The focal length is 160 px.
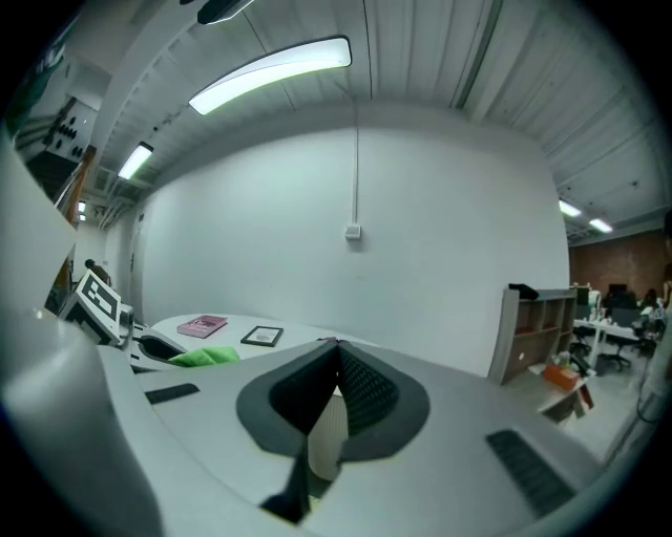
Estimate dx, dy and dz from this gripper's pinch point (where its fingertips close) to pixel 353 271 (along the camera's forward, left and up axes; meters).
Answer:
(0.765, -0.091, 0.034)

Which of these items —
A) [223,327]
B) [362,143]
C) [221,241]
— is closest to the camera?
[223,327]

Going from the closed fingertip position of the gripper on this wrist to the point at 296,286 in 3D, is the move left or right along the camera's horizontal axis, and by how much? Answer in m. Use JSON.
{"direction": "left", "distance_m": 0.240}

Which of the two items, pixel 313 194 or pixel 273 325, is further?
pixel 313 194

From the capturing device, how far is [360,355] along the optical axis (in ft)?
0.287

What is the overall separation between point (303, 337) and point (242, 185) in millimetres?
1183

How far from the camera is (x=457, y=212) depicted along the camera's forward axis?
782 millimetres

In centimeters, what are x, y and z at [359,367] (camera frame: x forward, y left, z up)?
(8.1, -1.2, -5.7)

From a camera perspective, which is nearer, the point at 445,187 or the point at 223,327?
the point at 223,327

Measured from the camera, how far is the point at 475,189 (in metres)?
0.761

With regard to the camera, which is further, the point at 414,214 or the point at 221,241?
the point at 221,241

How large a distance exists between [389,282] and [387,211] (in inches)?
15.93

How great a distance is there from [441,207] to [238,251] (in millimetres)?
1346

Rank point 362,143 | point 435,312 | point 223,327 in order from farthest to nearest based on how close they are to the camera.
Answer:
point 362,143 → point 435,312 → point 223,327

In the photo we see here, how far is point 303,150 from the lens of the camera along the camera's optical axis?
963mm

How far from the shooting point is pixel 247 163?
1044 millimetres

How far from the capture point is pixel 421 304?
800mm

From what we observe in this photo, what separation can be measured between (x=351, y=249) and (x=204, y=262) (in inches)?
47.05

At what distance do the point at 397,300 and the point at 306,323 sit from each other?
1.771 ft

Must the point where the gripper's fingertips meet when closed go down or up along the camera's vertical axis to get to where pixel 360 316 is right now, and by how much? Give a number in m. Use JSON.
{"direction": "down", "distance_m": 0.216}

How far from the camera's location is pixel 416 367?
0.071 m

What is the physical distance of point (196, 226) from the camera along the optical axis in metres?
1.123

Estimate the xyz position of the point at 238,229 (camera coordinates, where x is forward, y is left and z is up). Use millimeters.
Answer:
(1021, 718, 280)

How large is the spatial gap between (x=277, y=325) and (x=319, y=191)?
84.1 cm

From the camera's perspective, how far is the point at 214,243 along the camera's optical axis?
1063mm

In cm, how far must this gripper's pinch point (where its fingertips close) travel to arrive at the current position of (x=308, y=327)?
83.0

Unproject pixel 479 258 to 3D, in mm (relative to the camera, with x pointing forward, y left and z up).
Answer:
(750, -831, 55)
